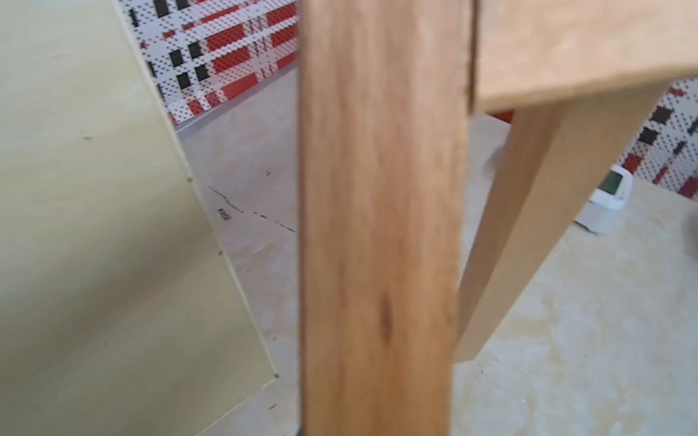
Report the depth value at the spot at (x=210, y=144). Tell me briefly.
The camera sees the spot at (x=210, y=144) at a depth of 22 inches.
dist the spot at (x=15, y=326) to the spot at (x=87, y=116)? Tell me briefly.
Measured in 3D, the distance from the spot at (x=15, y=326) to the spot at (x=87, y=116) is 4 inches.
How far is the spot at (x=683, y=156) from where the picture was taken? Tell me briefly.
In this image, the depth of the spot at (x=683, y=156) is roughly 21 inches.
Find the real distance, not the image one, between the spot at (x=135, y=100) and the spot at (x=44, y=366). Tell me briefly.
The straight-line distance between the spot at (x=135, y=100) and the spot at (x=44, y=366) is 6 inches.
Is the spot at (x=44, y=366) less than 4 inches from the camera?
no
